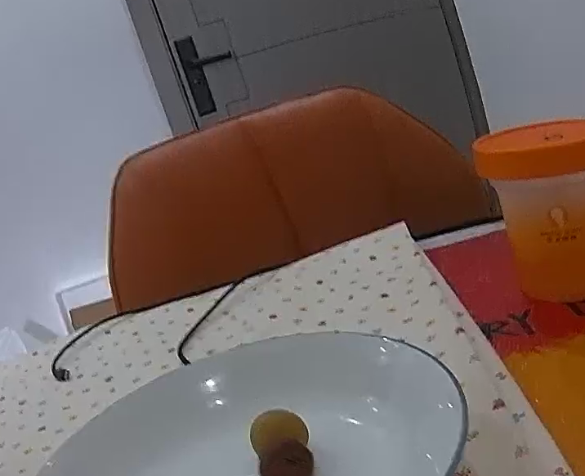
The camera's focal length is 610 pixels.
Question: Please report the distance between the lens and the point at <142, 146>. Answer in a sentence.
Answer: The depth at the point at <142, 146> is 1.75 metres.

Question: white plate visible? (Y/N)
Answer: Y.

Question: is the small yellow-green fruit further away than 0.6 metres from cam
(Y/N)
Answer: N.

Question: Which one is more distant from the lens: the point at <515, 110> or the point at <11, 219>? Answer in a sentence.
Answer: Seen from the camera, of the point at <515, 110> and the point at <11, 219> the further one is the point at <11, 219>.

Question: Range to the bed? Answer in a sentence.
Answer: No bed in view, so I can't say.

